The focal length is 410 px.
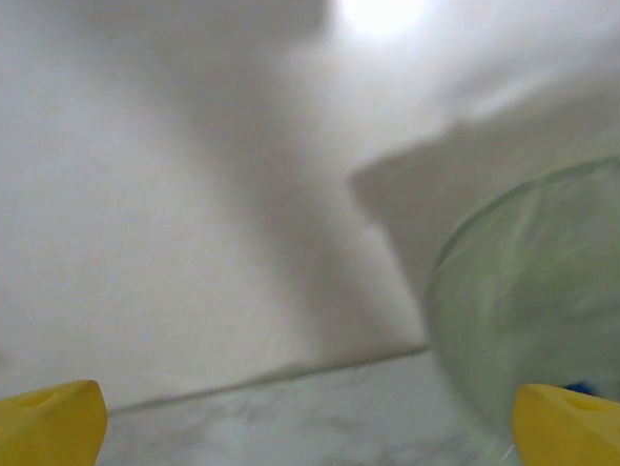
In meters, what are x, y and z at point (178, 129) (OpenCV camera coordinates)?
(-0.130, -0.101, 0.408)

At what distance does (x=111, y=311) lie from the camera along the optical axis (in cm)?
57.0

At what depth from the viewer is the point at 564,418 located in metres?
0.075

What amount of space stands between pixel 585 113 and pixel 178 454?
2.196 ft

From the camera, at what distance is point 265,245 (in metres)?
0.492

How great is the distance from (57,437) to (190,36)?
13.88 inches

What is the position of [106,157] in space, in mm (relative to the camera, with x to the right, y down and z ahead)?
(-211, -78, 427)

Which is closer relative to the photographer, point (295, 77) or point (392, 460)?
point (295, 77)

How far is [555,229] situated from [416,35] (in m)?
0.202

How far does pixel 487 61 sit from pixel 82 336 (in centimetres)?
62.9

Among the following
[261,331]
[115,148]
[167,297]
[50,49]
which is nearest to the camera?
[50,49]

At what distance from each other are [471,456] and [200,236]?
0.395 meters

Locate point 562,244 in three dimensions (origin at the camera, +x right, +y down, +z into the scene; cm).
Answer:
(21.8, 1.0, 35.5)

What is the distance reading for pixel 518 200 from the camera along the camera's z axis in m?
0.333

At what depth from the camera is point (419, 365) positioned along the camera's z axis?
0.565 m

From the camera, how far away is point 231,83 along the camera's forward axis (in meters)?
0.381

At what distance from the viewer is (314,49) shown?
1.192 feet

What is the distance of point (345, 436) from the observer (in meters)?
0.526

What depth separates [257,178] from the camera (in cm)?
43.8

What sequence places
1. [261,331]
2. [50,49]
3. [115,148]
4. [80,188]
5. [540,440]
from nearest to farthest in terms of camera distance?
[540,440], [50,49], [115,148], [80,188], [261,331]

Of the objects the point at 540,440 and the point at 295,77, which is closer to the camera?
the point at 540,440

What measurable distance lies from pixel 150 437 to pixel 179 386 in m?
0.086

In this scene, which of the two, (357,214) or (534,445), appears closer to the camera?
(534,445)
